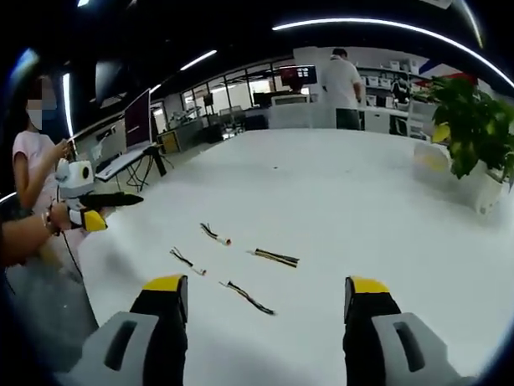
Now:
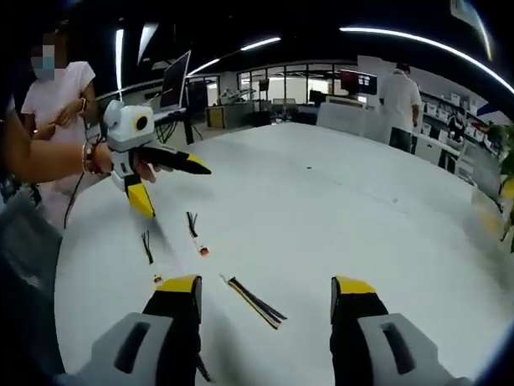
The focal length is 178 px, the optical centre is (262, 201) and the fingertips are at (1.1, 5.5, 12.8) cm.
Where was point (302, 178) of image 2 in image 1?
[272, 178]
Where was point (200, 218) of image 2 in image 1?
[211, 225]
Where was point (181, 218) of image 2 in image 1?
[197, 229]
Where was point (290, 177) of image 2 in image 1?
[263, 179]
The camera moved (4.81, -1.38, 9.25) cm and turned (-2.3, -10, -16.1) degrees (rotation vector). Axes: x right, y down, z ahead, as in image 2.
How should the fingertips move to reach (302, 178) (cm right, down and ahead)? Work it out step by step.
Match in image 1: (272, 178)
Lens distortion: too large to triangulate
Estimated depth: about 35.9 cm
Right of the camera: about 8.3 cm
Down from the camera: about -4.8 cm
From the fingertips = (right, down, depth) - fingertips = (8.3, -4.8, 35.9) - (1.1, 5.5, 12.8) = (7.2, -10.3, 23.1) cm
Would closing now pinch that exact spot? no
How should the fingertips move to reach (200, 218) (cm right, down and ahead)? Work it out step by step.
Match in image 1: (211, 225)
Lens distortion: small
Corrected for the turn = (211, 225) rotated by (2.3, 10, 16.1) degrees = (240, 207)
Disparity in x = 240 - 200 = 40 px
Pixels from centre = 240 - 262 = -22 px
Depth = (focal length * move right - pixels from centre * move ahead) / disparity = (178 * 4.81 - (-22) * 9.25) / 40 = (856.18 - (-203.5)) / 40 = 1059.68 / 40 = 26.5 cm
Right of the camera: about -9.7 cm
Down from the camera: about 2.5 cm
From the fingertips = (right, down, depth) - fingertips = (-9.7, 2.5, 26.5) - (1.1, 5.5, 12.8) = (-10.8, -3.0, 13.7) cm
Would closing now pinch that exact spot? no
